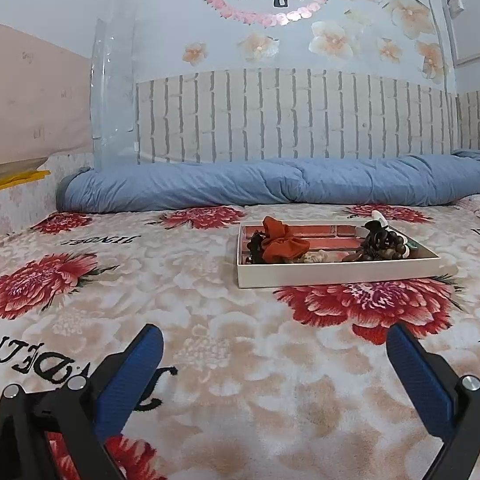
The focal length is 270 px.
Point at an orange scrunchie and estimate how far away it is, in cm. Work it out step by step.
Pixel: (279, 246)
Endpoints: (264, 240), (304, 240)
Apparent size = 304 − 264 = 40 px
Real size ≈ 6.3 cm
Distance from the camera = focal length × real size / apparent size = 270 × 6.3 / 40 = 42.5 cm
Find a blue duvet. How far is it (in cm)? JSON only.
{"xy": [428, 179], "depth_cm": 91.7}
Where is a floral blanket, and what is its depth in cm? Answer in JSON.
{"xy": [279, 425], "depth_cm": 17.1}
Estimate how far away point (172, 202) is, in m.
0.89
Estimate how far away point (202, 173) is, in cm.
92.6
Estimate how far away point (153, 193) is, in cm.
88.2
